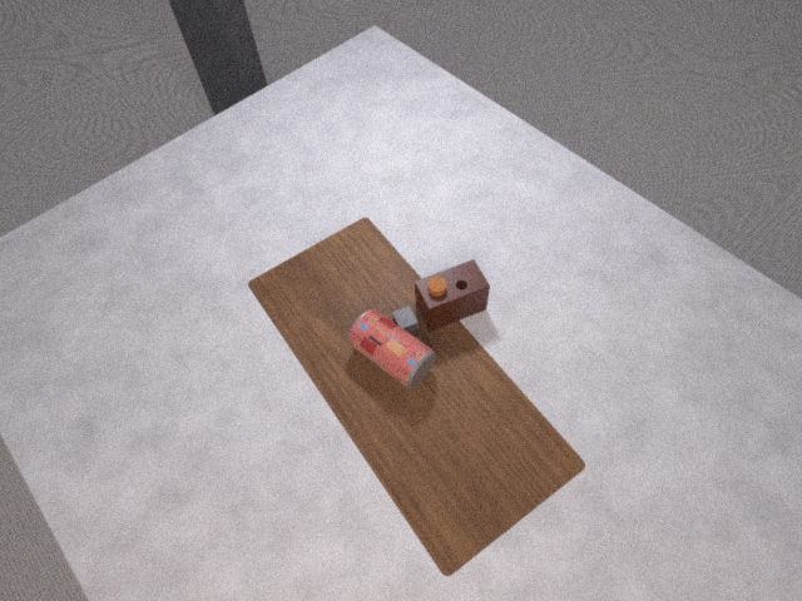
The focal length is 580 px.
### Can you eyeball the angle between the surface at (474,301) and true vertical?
about 0 degrees

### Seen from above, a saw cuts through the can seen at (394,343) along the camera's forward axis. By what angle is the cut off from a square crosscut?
about 40 degrees

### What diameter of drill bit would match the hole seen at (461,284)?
about 2 centimeters

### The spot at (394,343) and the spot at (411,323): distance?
about 8 centimeters

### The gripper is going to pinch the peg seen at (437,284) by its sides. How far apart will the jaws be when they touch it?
about 3 centimeters

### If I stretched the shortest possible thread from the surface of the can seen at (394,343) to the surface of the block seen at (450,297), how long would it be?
about 4 centimeters

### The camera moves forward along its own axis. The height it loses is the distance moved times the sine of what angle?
about 58 degrees

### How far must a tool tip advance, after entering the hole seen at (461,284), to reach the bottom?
about 2 centimeters

